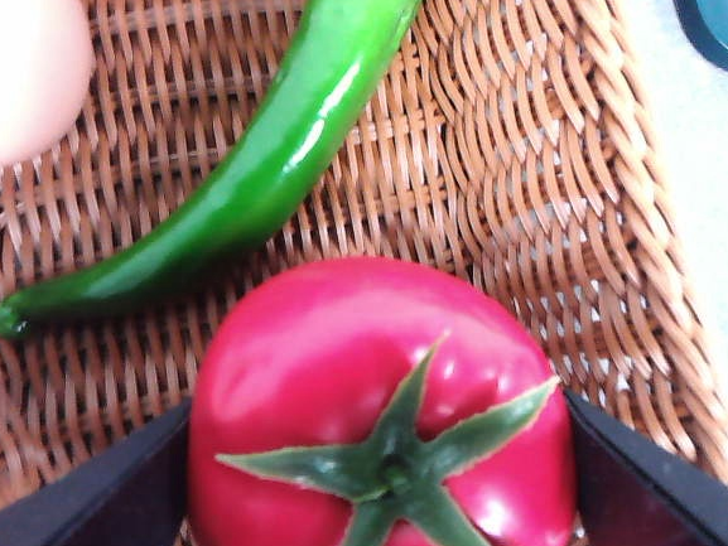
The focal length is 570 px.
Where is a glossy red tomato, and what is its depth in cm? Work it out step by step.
Position in the image: (348, 361)
Edge pixels: (192, 416), (569, 416)
Apparent size = 569 - 192 = 377 px
Actual size ≈ 7.0 cm
Distance = focal length × actual size / apparent size = 570 × 7.0 / 377 = 10.6 cm
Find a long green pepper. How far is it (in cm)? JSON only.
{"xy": [285, 134], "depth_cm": 14.7}
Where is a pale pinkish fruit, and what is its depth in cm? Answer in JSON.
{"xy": [14, 57], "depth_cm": 13.1}
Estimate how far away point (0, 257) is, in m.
0.16
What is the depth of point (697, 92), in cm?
20.9
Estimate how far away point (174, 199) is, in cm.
16.8
